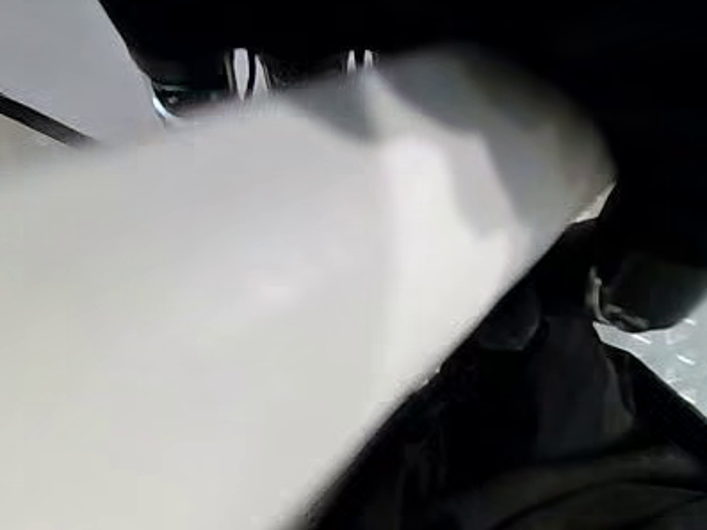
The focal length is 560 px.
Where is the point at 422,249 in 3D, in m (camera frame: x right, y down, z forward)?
(0.009, -0.002, 0.072)

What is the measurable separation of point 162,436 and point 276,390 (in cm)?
1.3

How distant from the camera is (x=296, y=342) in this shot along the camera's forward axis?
0.06 meters

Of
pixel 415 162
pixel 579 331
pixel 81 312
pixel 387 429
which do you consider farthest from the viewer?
pixel 579 331

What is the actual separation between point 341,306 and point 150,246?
0.86 inches

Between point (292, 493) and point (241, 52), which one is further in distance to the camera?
point (241, 52)

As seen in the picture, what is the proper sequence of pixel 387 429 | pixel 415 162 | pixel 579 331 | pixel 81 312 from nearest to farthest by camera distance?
pixel 81 312 → pixel 415 162 → pixel 387 429 → pixel 579 331

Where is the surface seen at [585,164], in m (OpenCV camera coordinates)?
(0.037, -0.016, 0.087)

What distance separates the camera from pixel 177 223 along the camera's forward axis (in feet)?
0.19

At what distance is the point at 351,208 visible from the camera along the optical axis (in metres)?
0.07

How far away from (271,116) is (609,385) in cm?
12.3

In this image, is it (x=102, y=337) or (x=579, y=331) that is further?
(x=579, y=331)

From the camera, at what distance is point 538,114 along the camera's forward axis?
8.3 cm

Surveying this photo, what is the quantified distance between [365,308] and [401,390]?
1.5 centimetres

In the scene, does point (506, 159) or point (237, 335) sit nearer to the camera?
point (237, 335)

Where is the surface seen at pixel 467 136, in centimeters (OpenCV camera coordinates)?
(1.6, -1.8, 7.7)

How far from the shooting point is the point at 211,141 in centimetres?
6.2

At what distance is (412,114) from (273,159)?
0.02 meters

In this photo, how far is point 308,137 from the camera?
0.221 feet

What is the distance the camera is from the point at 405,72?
0.07 metres

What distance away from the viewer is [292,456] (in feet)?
0.21

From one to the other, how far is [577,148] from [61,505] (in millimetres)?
80

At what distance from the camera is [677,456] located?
5.59 inches
